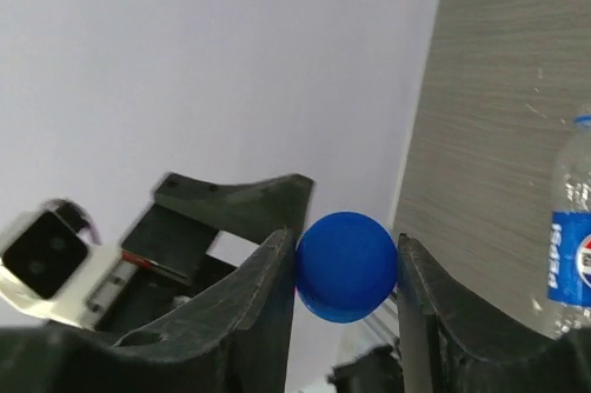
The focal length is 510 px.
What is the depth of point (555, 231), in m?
0.435
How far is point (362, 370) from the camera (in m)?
0.554
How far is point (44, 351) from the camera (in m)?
0.036
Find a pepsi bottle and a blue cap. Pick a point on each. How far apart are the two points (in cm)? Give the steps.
Pepsi bottle: at (579, 305), depth ≈ 40.9 cm
Blue cap: at (347, 254), depth ≈ 13.9 cm
Difference in the image plane ≈ 19.8 cm
Depth difference = 40.9 - 13.9 = 27.0 cm
Straight-line distance = sqrt(difference in the image plane^2 + depth difference^2) = sqrt(19.8^2 + 27.0^2) = 33.5 cm
